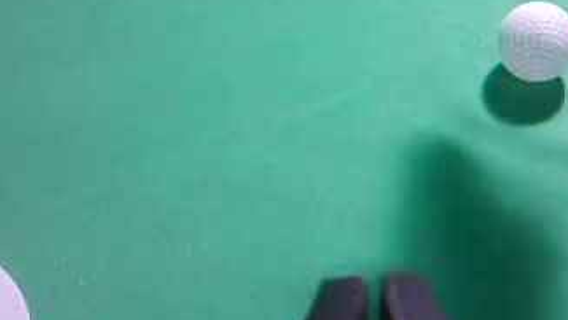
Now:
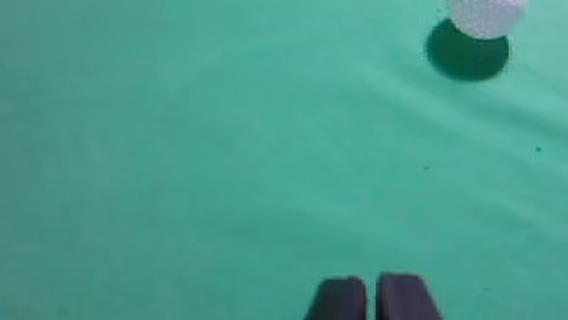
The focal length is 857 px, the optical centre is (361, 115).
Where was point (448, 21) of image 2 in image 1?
[501, 66]
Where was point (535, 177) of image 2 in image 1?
out of view
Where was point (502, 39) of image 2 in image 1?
[557, 80]
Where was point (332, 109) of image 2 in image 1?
[395, 164]
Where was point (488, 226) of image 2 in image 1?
[555, 270]
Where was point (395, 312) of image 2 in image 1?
on the gripper
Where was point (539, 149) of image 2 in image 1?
out of view
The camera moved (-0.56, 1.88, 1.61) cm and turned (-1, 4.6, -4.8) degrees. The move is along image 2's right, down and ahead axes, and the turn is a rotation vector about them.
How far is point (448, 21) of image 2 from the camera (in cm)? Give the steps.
Same point in image 1: (501, 66)
Lens distortion: small
Corrected for the turn = (501, 66) rotated by (1, -4.6, 4.8) degrees = (435, 60)
Parallax in y = 60 - 21 = 39 px
Pixels from centre = 60 - 115 = -55 px
Depth = (focal length × move down - pixels from centre × move ahead) / parallax = (857 × 1.88 - (-55) × 1.61) / 39 = (1611.16 - (-88.55)) / 39 = 1699.71 / 39 = 43.6 cm
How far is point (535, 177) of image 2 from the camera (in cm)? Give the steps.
Same point in image 1: out of view, so can't triangulate
Depth by eye ≈ 37.7 cm
